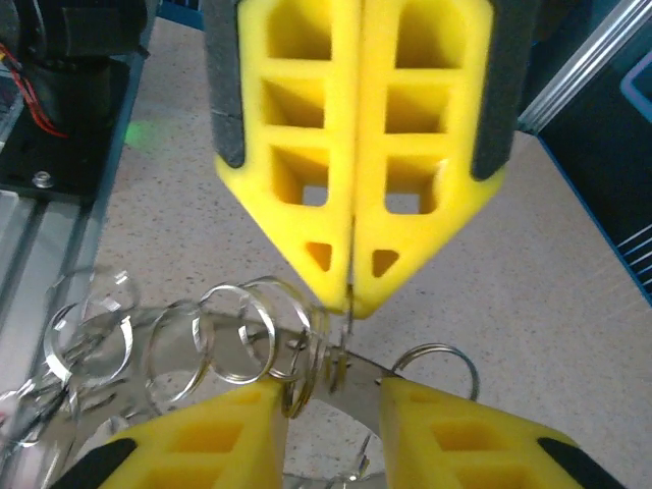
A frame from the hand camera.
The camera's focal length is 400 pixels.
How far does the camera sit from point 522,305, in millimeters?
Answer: 458 mm
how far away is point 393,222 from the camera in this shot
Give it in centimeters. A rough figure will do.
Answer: 7 cm
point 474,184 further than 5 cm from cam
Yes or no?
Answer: yes
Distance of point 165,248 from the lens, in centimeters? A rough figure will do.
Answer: 33 cm
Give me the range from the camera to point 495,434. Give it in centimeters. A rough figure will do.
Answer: 7 cm
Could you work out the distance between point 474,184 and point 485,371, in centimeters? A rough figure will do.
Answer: 36 cm
